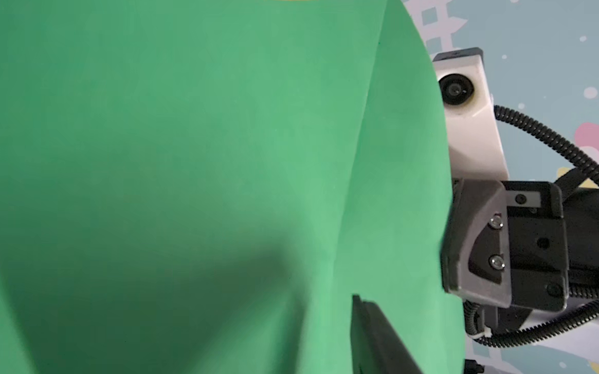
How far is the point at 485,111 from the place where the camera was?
22.1 centimetres

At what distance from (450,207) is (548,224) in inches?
2.93

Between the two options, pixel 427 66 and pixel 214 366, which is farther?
pixel 427 66

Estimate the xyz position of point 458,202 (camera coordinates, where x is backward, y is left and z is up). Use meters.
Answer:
(-0.205, -0.089, -0.006)

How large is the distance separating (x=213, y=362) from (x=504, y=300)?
0.169 m

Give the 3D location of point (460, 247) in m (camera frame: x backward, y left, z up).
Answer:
(-0.179, -0.077, -0.026)

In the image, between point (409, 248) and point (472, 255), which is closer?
point (409, 248)

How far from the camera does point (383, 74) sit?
0.476 ft

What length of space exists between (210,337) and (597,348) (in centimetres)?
36.6

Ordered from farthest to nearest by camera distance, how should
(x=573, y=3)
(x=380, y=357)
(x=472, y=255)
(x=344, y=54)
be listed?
1. (x=573, y=3)
2. (x=472, y=255)
3. (x=344, y=54)
4. (x=380, y=357)

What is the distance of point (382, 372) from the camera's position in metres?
0.077

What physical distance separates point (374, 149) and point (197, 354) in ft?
0.310

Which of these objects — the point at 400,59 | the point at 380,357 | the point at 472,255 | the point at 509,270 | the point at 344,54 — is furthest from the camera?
the point at 509,270

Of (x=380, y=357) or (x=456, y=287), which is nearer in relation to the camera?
(x=380, y=357)

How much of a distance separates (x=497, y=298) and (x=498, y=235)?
0.032 meters

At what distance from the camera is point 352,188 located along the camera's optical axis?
134 millimetres

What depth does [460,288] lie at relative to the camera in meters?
0.173

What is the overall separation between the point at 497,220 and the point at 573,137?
0.573 meters

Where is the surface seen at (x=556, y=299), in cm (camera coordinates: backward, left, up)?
(-21.9, -14.5, -5.8)

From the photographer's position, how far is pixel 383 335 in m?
0.085

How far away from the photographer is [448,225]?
0.189 metres

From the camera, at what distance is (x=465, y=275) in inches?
6.91

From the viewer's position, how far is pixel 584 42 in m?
0.596
